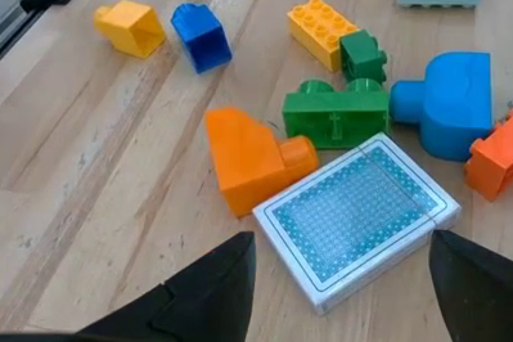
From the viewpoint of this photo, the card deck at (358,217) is 0.219 m away.
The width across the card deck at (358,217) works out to 0.091 m.
